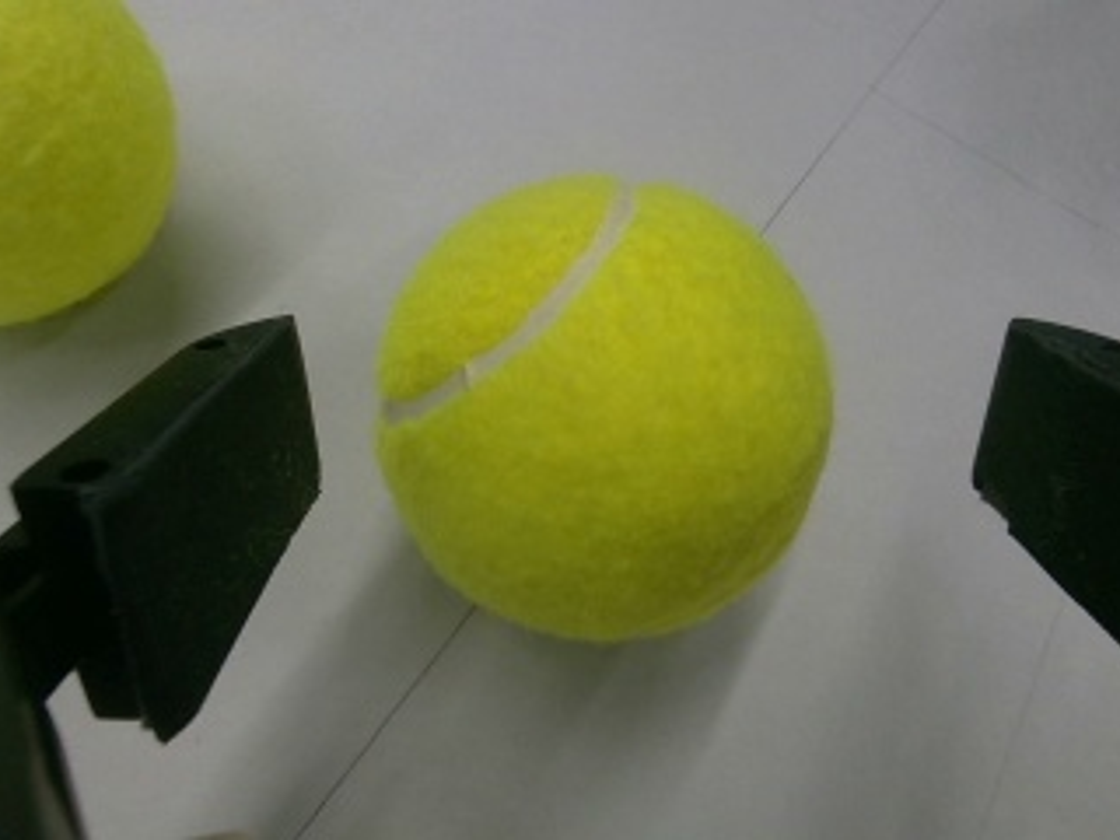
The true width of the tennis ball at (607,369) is 5.7 cm.
